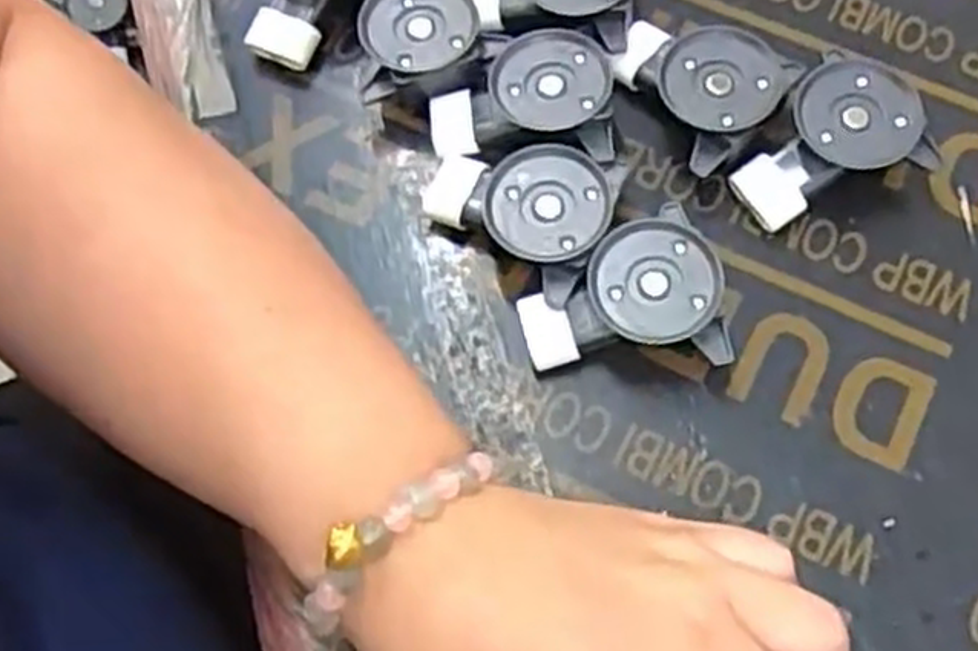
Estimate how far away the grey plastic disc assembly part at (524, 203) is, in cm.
38.2
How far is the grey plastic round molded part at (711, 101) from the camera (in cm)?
40.1
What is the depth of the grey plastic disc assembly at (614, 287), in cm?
36.8
